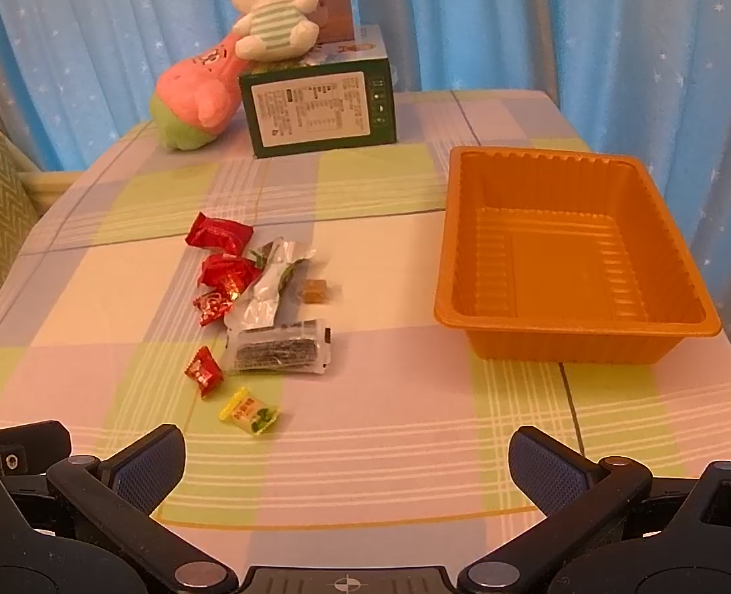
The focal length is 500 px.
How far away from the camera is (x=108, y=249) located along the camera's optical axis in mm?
557

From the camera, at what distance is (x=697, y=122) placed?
789mm

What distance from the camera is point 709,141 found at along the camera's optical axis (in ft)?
2.666

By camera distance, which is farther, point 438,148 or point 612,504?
point 438,148

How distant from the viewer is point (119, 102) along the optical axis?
114.1 centimetres

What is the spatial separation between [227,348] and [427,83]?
2.422ft

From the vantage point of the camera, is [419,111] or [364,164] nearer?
[364,164]

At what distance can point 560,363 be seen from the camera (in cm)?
37.2

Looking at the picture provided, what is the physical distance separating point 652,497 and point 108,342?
0.471m

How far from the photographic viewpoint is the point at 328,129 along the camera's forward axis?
26.04 inches

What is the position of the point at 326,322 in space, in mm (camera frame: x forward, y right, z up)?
(406, -32, -21)

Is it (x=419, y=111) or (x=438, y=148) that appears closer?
(x=438, y=148)

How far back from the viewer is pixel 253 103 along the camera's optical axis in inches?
24.93

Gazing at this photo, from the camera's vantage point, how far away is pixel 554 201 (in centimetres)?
51.6

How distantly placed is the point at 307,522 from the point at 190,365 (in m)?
0.171

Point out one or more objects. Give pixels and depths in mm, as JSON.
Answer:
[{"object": "white bunny plush", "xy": [275, 9], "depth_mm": 584}, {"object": "green box", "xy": [318, 109], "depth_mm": 643}, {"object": "silver wrapper", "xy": [275, 276], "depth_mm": 452}, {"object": "empty orange tray", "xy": [683, 326], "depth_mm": 297}, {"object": "pink plush", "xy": [194, 95], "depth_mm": 677}, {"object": "yellow candy", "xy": [249, 413], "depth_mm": 351}]

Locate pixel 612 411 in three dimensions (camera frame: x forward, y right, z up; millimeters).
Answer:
(331, 183, -83)

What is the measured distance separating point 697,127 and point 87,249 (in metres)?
1.073
